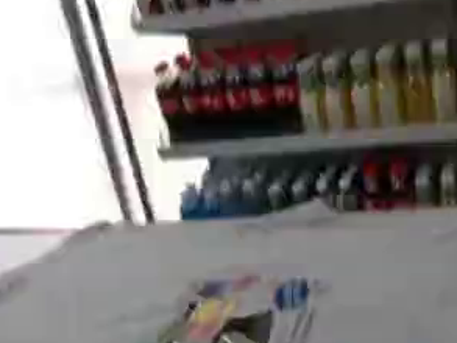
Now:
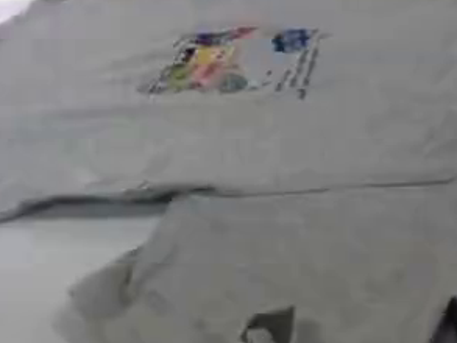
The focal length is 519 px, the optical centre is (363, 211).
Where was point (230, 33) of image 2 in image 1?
[234, 283]
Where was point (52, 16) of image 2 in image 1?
[83, 252]
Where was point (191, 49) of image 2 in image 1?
[193, 302]
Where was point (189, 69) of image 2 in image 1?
[187, 328]
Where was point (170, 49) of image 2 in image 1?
[178, 300]
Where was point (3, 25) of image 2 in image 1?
[33, 264]
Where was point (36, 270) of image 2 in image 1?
out of view
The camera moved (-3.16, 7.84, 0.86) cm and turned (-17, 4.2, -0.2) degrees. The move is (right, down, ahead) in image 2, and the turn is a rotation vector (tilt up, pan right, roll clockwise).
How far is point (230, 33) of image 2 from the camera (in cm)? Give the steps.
In image 1: (234, 283)
Lens distortion: small
Without the rotation = (234, 283) rotated by (17, -4.2, 0.2) degrees = (192, 127)
Parallax in y = 127 − 33 = 94 px
Pixels from centre = 127 − 211 = -84 px
Depth = (focal length × move down − pixels from centre × move ahead) ÷ parallax = (519 × 7.84 − (-84) × 0.86) ÷ 94 = (4068.96 − (-72.24)) ÷ 94 = 4141.2 ÷ 94 = 44.1 cm
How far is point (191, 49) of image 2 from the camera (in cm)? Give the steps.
In image 1: (193, 302)
Lens distortion: small
Without the rotation = (193, 302) rotated by (17, -4.2, 0.2) degrees = (151, 146)
Parallax in y = 146 − 49 = 97 px
Pixels from centre = 146 − 211 = -65 px
Depth = (focal length × move down − pixels from centre × move ahead) ÷ parallax = (519 × 7.84 − (-65) × 0.86) ÷ 97 = (4068.96 − (-55.9)) ÷ 97 = 4124.86 ÷ 97 = 42.5 cm
